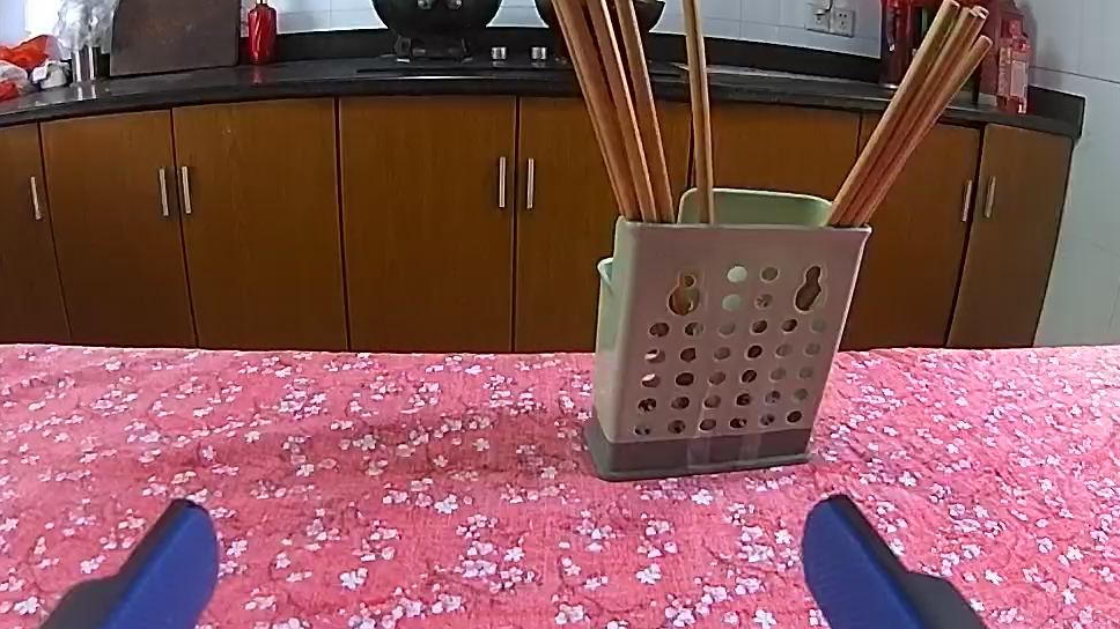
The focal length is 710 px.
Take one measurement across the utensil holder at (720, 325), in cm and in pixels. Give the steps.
Actual span ≈ 15.6 cm
Opposite edges: (715, 470), (739, 189)
Span in pixels = √((739 - 715)² + (470 - 189)²) = 282 px
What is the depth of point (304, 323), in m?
1.606
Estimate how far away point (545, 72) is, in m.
1.455
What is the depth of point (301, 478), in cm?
36.0
